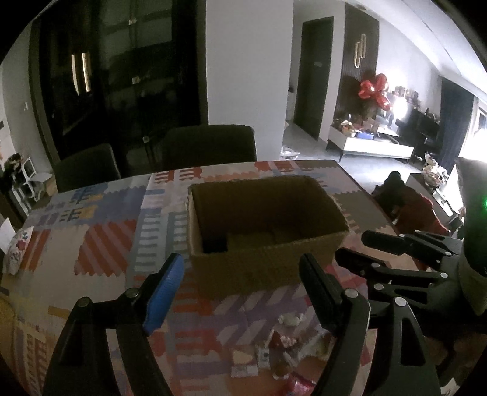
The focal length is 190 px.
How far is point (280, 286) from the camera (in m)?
0.333
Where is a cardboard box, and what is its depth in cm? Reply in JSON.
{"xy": [251, 231], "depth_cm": 41.5}
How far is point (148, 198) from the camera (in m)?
0.516
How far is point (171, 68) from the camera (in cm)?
97.5
